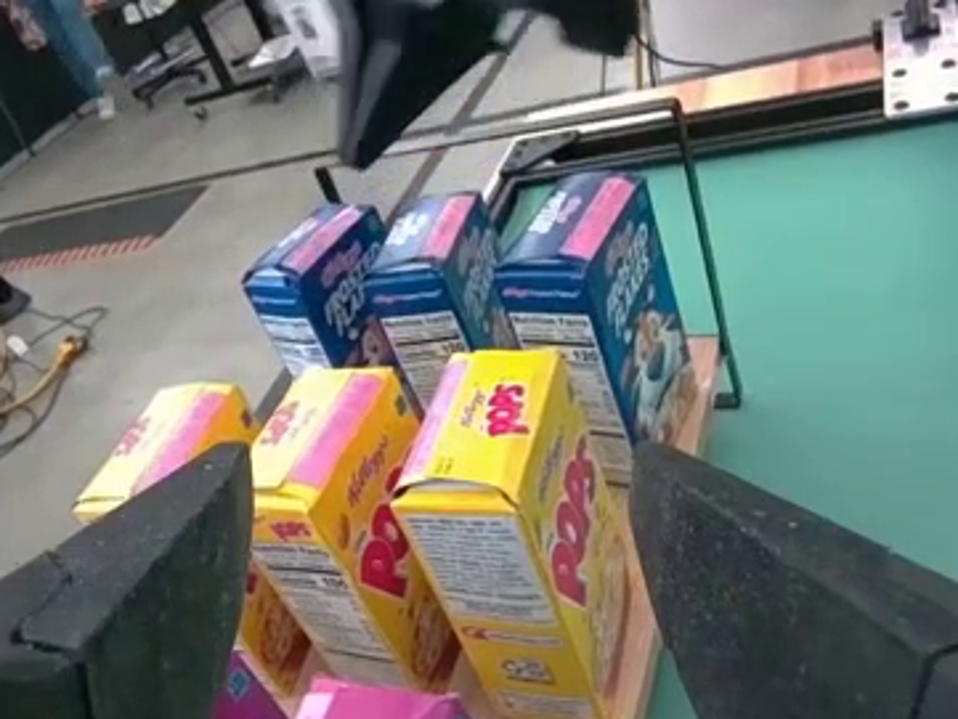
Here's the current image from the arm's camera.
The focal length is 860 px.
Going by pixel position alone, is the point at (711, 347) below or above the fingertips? above
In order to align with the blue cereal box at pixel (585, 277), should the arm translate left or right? right
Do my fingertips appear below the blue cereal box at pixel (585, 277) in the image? yes
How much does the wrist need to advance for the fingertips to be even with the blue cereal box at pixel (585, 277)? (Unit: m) 0.216 m
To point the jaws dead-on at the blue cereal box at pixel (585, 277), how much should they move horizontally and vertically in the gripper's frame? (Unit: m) right: 0.072 m / down: 0.037 m
